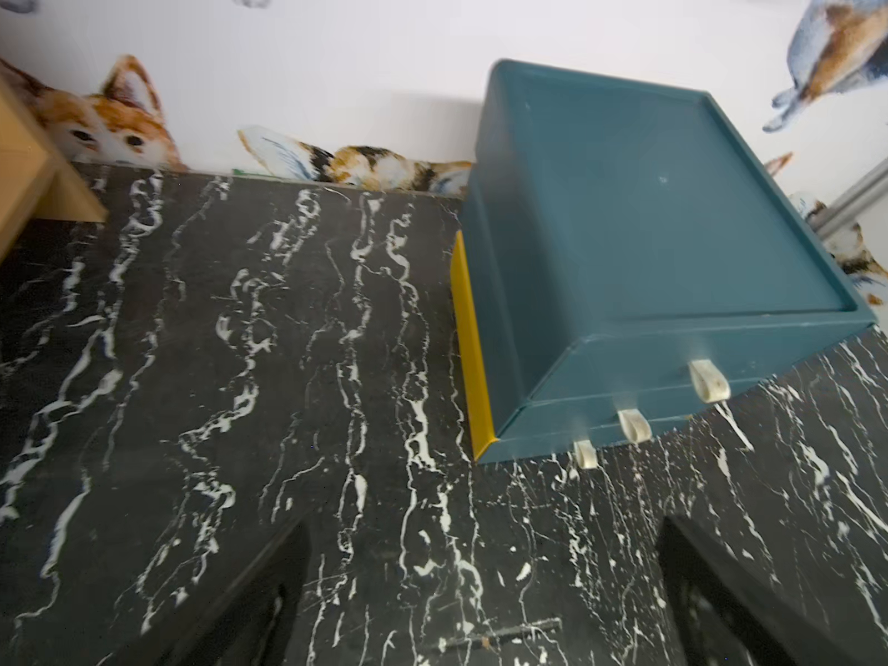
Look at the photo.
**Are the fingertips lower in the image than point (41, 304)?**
yes

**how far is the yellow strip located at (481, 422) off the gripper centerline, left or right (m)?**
0.004 left

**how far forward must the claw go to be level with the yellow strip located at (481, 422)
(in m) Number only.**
0.174

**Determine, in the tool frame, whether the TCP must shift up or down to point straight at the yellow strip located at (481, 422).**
down

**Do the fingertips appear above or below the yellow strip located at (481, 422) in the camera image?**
below

